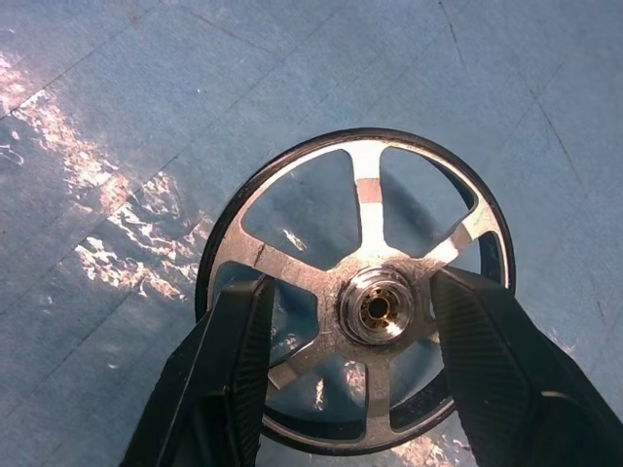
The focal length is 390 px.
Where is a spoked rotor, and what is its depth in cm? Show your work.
Location: (375, 310)
Opposite edges: (283, 153), (442, 420)
Apparent size = √((442 − 283)² + (420 − 153)²) = 311 px
Actual size ≈ 8.3 cm
Depth = focal length × actual size / apparent size = 390 × 8.3 / 311 = 10.4 cm
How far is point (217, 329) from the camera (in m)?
0.072
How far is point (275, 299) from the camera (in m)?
0.118
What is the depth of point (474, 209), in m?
0.101
